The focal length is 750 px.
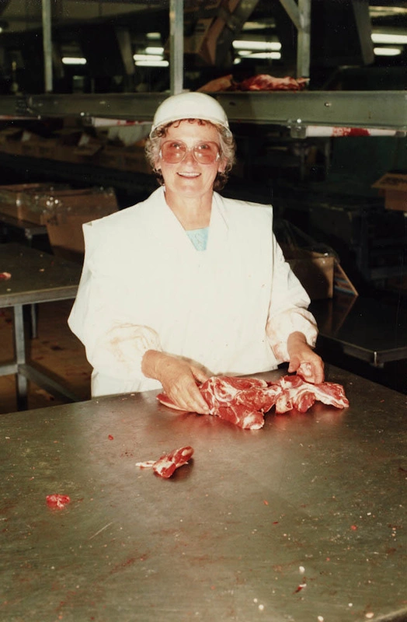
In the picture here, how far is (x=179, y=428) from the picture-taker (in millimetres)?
1843

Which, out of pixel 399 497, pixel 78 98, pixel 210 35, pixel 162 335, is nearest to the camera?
pixel 399 497

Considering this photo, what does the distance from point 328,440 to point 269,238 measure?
89 cm

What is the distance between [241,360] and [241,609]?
1.34 metres

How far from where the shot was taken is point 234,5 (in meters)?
4.55

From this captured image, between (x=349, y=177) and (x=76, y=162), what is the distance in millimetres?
2910

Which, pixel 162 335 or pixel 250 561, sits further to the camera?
pixel 162 335

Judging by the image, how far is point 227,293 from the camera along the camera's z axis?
94.3 inches

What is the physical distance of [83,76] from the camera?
7848 millimetres

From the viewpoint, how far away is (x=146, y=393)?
2094 mm

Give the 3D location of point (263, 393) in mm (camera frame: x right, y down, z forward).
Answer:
(157, 215, 1961)

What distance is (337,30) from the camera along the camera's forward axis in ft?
19.9

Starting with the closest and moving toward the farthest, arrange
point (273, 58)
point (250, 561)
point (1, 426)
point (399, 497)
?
point (250, 561) → point (399, 497) → point (1, 426) → point (273, 58)

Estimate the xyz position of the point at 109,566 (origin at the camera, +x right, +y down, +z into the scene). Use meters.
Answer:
(-0.16, 0.42, 1.26)

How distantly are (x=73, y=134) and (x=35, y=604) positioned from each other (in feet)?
23.7

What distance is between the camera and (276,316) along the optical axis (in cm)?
243

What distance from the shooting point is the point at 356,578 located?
48.6 inches

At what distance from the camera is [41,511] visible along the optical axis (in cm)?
144

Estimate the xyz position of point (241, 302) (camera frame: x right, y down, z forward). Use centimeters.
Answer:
(12, -3, 241)

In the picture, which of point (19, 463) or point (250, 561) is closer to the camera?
point (250, 561)

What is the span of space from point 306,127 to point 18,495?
1.71 m

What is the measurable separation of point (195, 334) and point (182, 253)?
26cm

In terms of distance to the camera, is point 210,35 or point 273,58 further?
point 273,58
